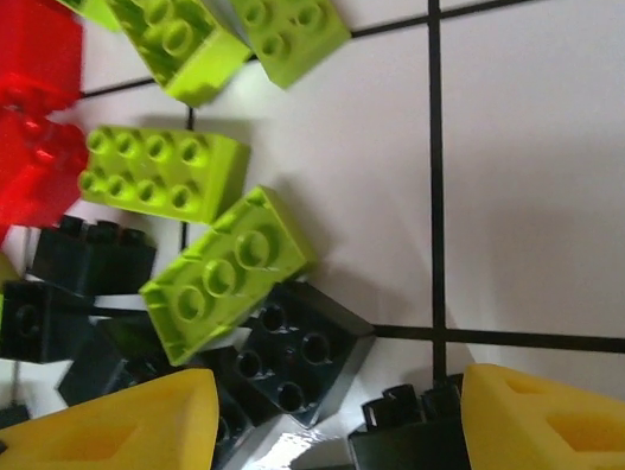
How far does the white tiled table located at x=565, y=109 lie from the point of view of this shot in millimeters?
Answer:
127 millimetres
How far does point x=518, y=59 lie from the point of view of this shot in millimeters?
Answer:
134 millimetres
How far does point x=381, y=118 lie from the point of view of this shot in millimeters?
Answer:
152 millimetres
